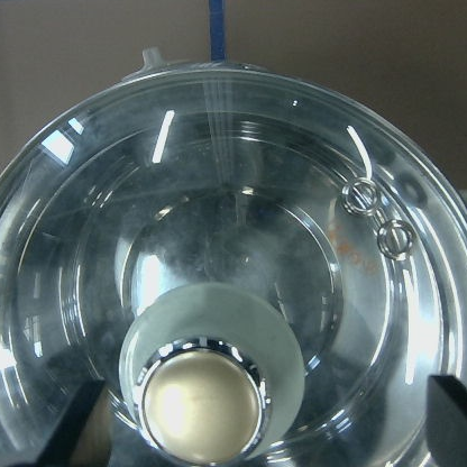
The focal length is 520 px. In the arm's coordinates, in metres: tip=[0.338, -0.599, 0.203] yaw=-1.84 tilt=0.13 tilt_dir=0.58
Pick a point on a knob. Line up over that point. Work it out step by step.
Knob: pixel (201, 405)
Spot straight below the gripper: (265, 375)
Error right in the picture ≈ -0.020 m
Error up in the picture ≈ -0.008 m
Picture right, in the arm's axes = (cos(yaw), sin(yaw)) = (cos(-1.84), sin(-1.84)) = (-0.266, -0.964)
Picture up, in the arm's axes = (-sin(yaw), cos(yaw)) = (0.964, -0.266)
Move = error right · picture right + error up · picture up = -0.020 · (-0.266, -0.964) + (-0.008) · (0.964, -0.266) = (-0.002, 0.021) m
Goal = tip + move = (0.338, -0.599) + (-0.002, 0.021) = (0.336, -0.578) m
Length of the move = √((-0.002)² + 0.021²) = 0.021 m
Already lined up (within 0.02 m)? 0.021 ≥ 0.02, so no
